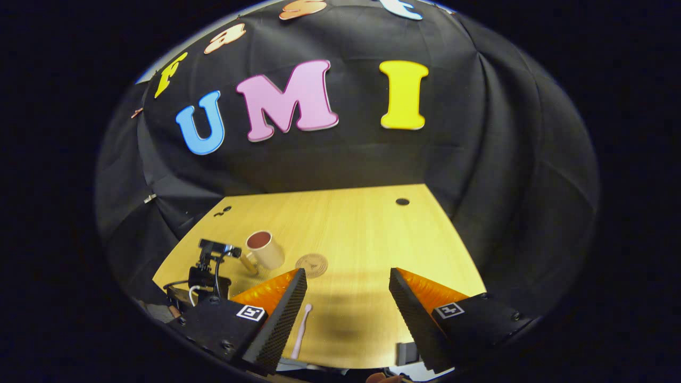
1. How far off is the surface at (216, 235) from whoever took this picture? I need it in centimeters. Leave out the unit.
54.3
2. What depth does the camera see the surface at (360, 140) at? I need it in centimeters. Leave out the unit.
59.7
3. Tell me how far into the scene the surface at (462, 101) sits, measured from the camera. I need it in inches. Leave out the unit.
16.6
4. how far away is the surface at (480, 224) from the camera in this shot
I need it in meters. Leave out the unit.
0.577
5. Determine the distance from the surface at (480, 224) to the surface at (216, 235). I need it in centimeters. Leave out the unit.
114.6
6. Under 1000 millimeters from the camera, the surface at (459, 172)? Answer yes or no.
Yes
